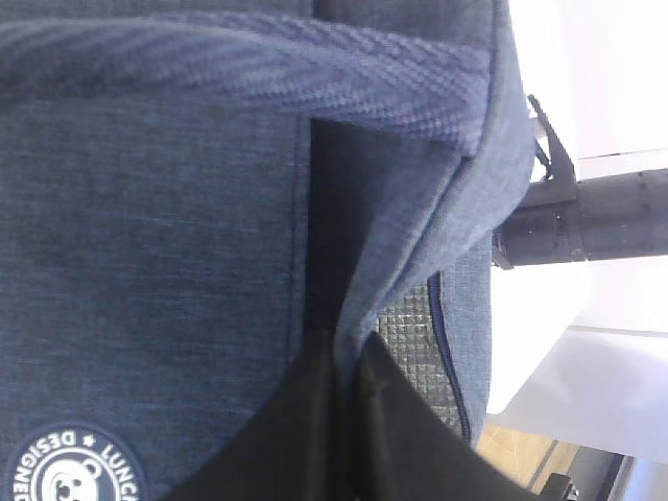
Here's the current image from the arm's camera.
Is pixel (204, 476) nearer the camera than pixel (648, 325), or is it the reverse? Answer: Pixel (204, 476)
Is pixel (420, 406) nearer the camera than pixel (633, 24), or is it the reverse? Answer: Pixel (420, 406)
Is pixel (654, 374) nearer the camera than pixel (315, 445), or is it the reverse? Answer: Pixel (315, 445)
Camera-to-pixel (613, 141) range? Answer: Roughly 90.3 cm
